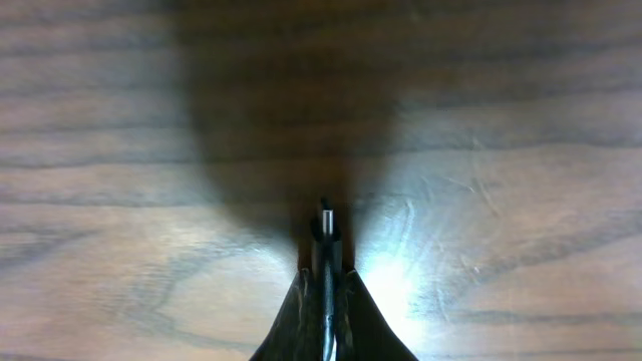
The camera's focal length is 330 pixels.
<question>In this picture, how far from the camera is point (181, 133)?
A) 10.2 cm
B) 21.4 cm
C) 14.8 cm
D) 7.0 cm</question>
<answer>D) 7.0 cm</answer>
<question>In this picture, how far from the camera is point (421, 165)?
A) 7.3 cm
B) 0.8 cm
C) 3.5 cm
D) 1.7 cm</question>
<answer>A) 7.3 cm</answer>
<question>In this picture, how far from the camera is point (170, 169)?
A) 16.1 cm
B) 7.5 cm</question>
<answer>B) 7.5 cm</answer>
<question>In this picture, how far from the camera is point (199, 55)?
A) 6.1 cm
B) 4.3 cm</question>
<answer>A) 6.1 cm</answer>
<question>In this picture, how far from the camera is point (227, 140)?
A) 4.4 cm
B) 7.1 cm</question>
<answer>B) 7.1 cm</answer>
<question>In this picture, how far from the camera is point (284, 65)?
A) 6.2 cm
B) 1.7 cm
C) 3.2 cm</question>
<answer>A) 6.2 cm</answer>
